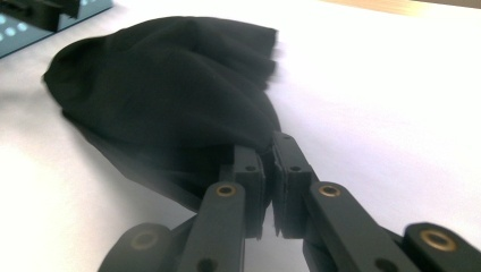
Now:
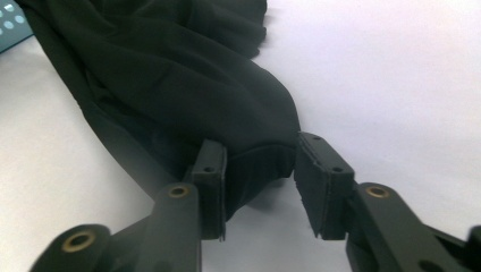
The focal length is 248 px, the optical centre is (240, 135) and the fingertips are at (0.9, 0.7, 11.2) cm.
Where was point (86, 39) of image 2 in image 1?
[101, 68]
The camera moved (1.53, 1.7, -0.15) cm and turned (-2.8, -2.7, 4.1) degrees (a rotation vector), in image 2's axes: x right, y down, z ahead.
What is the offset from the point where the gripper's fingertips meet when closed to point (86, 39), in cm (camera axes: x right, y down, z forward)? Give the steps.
Match in image 1: (101, 68)
Lens distortion: small
Without the rotation = (101, 68) rotated by (2.8, 2.7, -4.1) degrees = (109, 66)
Disparity in y = 66 − 39 = 27 px
Pixels from centre = 66 − 135 = -69 px
Depth = (focal length × move down − pixels from centre × move ahead) ÷ disparity = (248 × 1.7 − (-69) × (-0.15)) ÷ 27 = (421.6 − 10.35) ÷ 27 = 411.25 ÷ 27 = 15.2 cm
Right of the camera = (x − centre x) × depth ÷ focal length = (86 − 240) × 15.2 ÷ 248 = -9.4 cm
Down from the camera = (y − centre y) × depth ÷ focal length = (39 − 135) × 15.2 ÷ 248 = -5.9 cm
Offset = (right, down, depth) − fingertips = (-9.4, -5.9, 15.2) − (0.9, 0.7, 11.2) = (-10.3, -6.6, 4.0) cm
Would closing now pinch that exact spot? no
